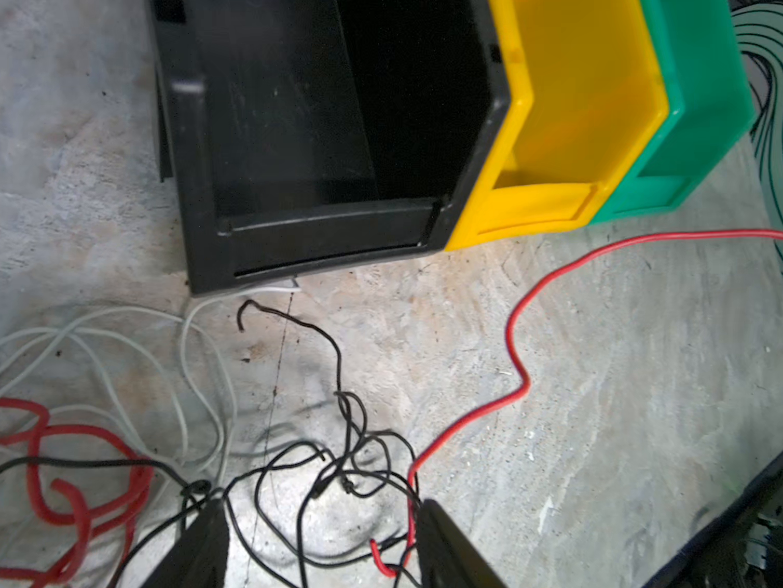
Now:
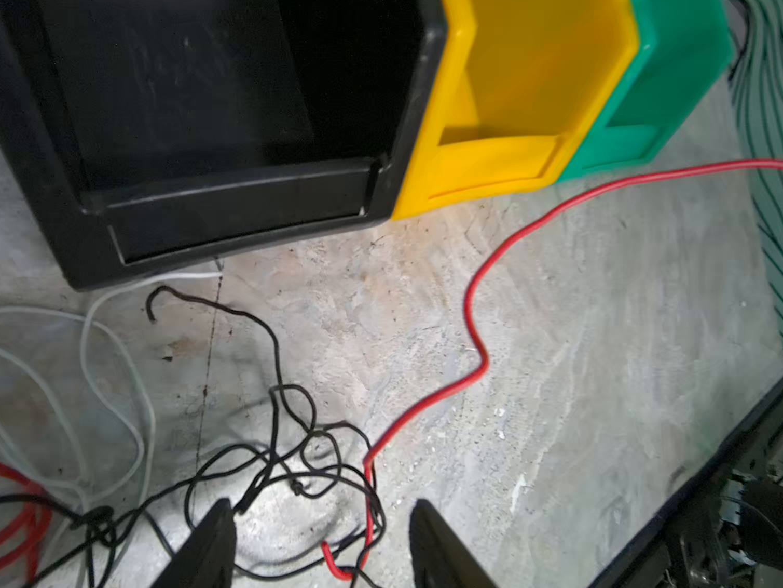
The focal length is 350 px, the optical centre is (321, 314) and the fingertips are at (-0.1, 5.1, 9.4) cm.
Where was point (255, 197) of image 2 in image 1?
[339, 227]
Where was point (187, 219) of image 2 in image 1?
[285, 242]
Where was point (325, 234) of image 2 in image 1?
[387, 260]
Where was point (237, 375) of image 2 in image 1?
[302, 379]
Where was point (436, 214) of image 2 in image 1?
[477, 247]
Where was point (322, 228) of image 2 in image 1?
[387, 255]
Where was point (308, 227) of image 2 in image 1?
[377, 254]
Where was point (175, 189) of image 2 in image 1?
[281, 218]
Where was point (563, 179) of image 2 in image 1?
[594, 222]
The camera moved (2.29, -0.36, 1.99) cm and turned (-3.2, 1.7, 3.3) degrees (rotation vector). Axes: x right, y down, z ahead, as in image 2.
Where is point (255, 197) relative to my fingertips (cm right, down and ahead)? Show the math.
In image 1: (339, 227)
Lens distortion: small
Corrected for the turn = (339, 227) rotated by (3.2, -1.7, -3.3) degrees = (323, 205)
Disparity in x = 323 - 255 = 68 px
Pixels from centre = 323 - 321 = 2 px
Depth = (focal length * move right - pixels from centre * move ahead) / disparity = (350 * 2.29 - 2 * 1.99) / 68 = (801.5 - 3.98) / 68 = 797.52 / 68 = 11.7 cm
Right of the camera: about -2.2 cm
Down from the camera: about -3.6 cm
Offset = (right, down, depth) - fingertips = (-2.2, -3.6, 11.7) - (-0.1, 5.1, 9.4) = (-2.1, -8.7, 2.3) cm
Is that point where the fingertips would close? no
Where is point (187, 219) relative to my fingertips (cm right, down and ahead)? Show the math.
In image 1: (285, 242)
Lens distortion: small
Corrected for the turn = (285, 242) rotated by (3.2, -1.7, -3.3) degrees = (269, 224)
Disparity in x = 269 - 187 = 82 px
Pixels from centre = 269 - 321 = -52 px
Depth = (focal length * move right - pixels from centre * move ahead) / disparity = (350 * 2.29 - (-52) * 1.99) / 82 = (801.5 - (-103.48)) / 82 = 904.98 / 82 = 11.0 cm
Right of the camera: about -4.2 cm
Down from the camera: about -2.8 cm
Offset = (right, down, depth) - fingertips = (-4.2, -2.8, 11.0) - (-0.1, 5.1, 9.4) = (-4.1, -7.9, 1.6) cm
Is that point where the fingertips would close? no
